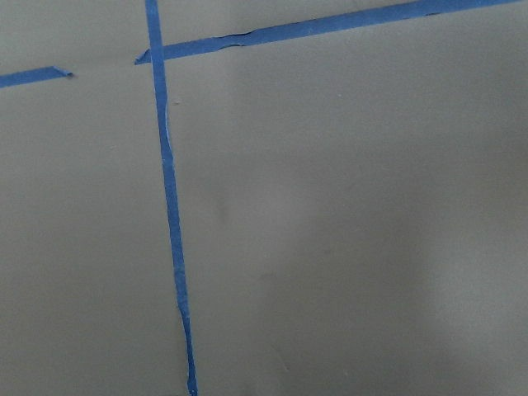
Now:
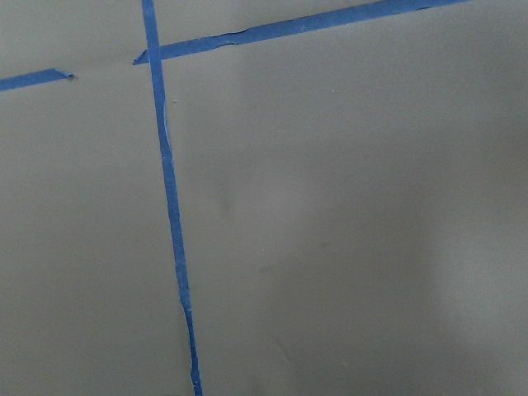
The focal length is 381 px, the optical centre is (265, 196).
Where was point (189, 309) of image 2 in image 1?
[187, 316]
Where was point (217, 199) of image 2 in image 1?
[218, 203]
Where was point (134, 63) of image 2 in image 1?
[135, 62]
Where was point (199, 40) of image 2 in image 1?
[203, 40]
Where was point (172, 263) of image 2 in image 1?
[171, 268]
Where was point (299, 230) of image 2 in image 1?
[302, 237]
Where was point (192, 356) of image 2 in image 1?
[189, 364]
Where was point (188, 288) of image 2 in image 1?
[186, 294]
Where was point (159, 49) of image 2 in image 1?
[162, 48]
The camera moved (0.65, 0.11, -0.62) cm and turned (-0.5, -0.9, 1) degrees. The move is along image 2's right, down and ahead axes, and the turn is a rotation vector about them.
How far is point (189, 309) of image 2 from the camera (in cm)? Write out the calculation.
Match in image 1: (187, 316)
Lens distortion: small
Without the rotation = (187, 316) rotated by (0.5, 0.9, -1) degrees = (195, 313)
Disparity in x = 195 - 189 = 6 px, too small to triangulate
Depth ≈ 30.9 cm
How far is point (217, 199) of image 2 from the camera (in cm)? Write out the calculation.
Match in image 1: (218, 203)
Lens distortion: small
Without the rotation = (218, 203) rotated by (0.5, 0.9, -1) degrees = (224, 200)
Disparity in x = 224 - 217 = 7 px, too small to triangulate
Depth ≈ 29.2 cm
